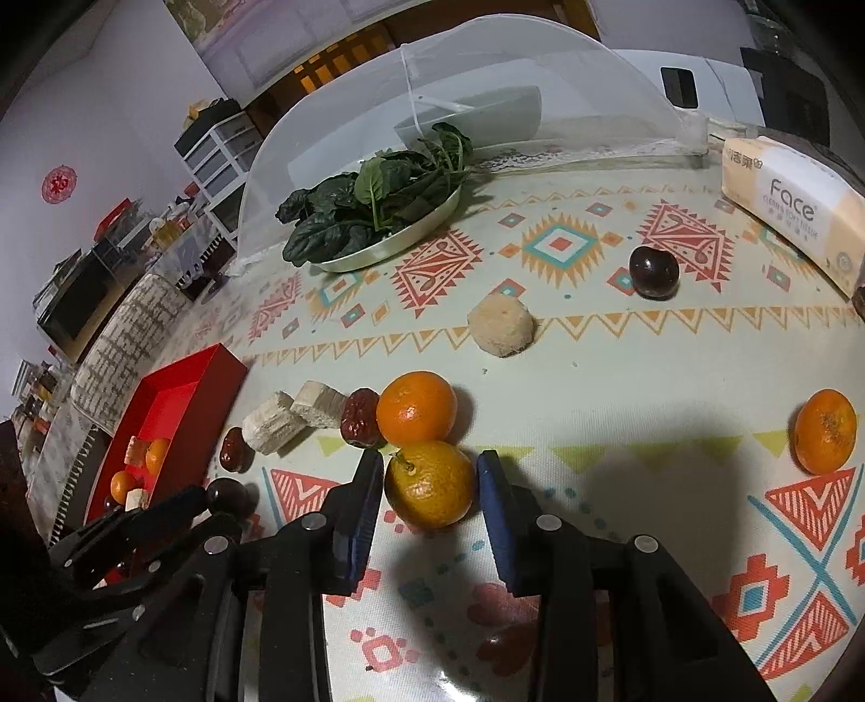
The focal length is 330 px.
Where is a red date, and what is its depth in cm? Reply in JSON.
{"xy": [358, 427], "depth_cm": 14.8}
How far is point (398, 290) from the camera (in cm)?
23.4
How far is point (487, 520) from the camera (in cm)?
9.6
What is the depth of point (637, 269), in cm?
13.6
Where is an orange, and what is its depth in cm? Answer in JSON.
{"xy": [416, 408], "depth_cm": 13.0}
